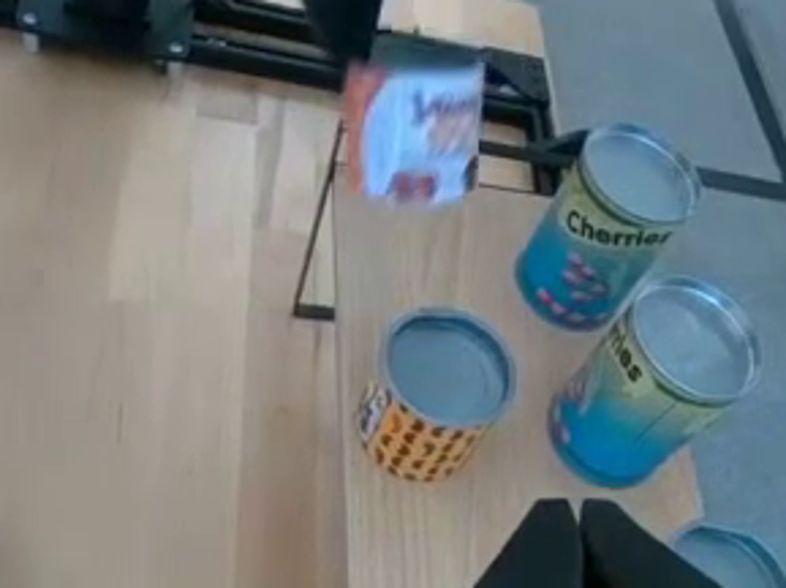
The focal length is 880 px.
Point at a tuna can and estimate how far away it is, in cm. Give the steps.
Pixel: (439, 396)
Edges: (408, 476), (468, 313)
Apparent size = √((468 - 408)² + (476 - 313)²) = 174 px
Physical size ≈ 8.3 cm
Distance from the camera = focal length × physical size / apparent size = 880 × 8.3 / 174 = 42.0 cm
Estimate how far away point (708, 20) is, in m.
2.735
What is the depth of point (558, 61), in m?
2.344
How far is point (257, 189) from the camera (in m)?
0.688
